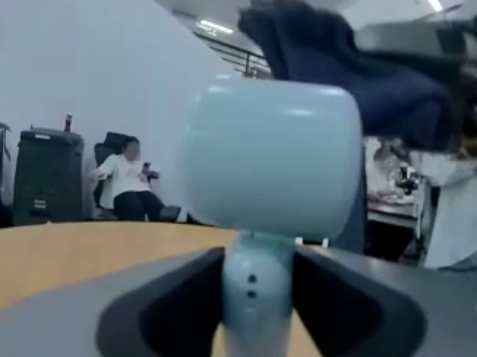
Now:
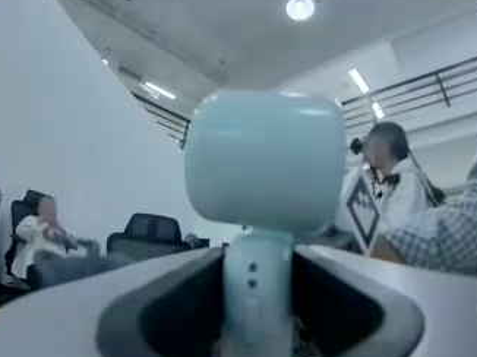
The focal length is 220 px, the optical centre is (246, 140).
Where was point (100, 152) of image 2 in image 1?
[168, 91]
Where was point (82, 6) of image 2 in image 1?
out of view
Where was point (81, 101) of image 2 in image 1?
[142, 46]
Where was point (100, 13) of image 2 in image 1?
out of view
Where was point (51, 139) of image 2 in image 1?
[122, 85]
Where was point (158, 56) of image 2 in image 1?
out of view
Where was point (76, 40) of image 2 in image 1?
out of view
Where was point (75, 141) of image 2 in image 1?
[143, 83]
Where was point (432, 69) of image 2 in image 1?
out of view
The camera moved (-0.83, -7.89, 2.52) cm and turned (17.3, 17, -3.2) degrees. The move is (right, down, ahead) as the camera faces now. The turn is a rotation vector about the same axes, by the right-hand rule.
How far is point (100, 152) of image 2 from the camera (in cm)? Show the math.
Same point in image 1: (168, 91)
Lens distortion: too large to triangulate
Depth by eye: about 227.7 cm
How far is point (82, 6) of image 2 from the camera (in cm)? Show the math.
Same point in image 1: out of view, so can't triangulate
Depth by eye: about 440.0 cm
